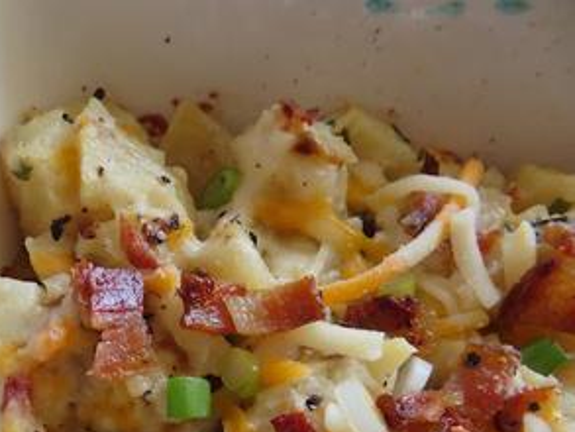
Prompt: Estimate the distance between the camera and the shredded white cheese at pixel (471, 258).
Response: 41 cm

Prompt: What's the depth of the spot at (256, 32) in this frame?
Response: 43 cm

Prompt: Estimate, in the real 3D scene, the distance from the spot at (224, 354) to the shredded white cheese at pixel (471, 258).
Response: 6 cm

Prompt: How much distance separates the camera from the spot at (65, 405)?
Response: 39 cm

